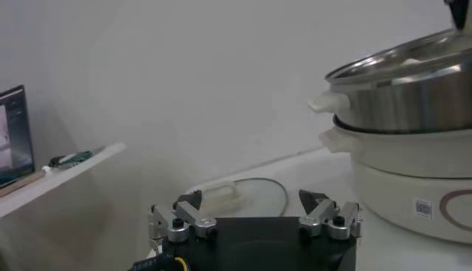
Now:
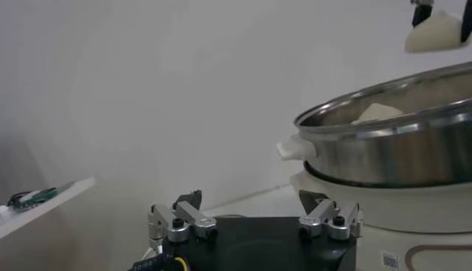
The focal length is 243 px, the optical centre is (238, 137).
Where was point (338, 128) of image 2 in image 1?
[374, 75]
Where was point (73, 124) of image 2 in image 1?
[100, 92]
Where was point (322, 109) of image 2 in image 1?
[354, 67]
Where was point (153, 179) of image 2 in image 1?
[177, 145]
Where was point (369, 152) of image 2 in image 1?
[405, 98]
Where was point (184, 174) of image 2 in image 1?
[208, 140]
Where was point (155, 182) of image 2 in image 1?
[180, 148]
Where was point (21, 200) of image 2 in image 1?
[60, 162]
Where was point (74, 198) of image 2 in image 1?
[105, 163]
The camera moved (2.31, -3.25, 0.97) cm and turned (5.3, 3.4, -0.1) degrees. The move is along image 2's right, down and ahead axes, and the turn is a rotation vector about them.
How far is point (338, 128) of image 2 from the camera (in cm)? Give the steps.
Same point in image 1: (374, 75)
Lens distortion: small
Corrected for the turn = (374, 75) rotated by (-5.3, -3.4, 0.1) degrees = (353, 100)
Shift in y = 100 - 128 = -28 px
Pixels from centre = 100 - 137 = -37 px
Depth = (focal length * move down - pixels from centre * move ahead) / shift = (243 * (-3.25) - (-37) * 0.97) / (-28) = (-789.75 - (-35.89)) / (-28) = -753.86 / (-28) = 26.9 cm
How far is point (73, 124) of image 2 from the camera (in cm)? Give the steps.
Same point in image 1: (100, 92)
Lens distortion: small
Corrected for the turn = (100, 92) rotated by (-5.3, -3.4, 0.1) degrees = (82, 113)
Shift in y = 113 - 124 = -11 px
Pixels from centre = 113 - 137 = -24 px
Depth = (focal length * move down - pixels from centre * move ahead) / shift = (243 * (-3.25) - (-24) * 0.97) / (-11) = (-789.75 - (-23.28)) / (-11) = -766.47 / (-11) = 69.7 cm
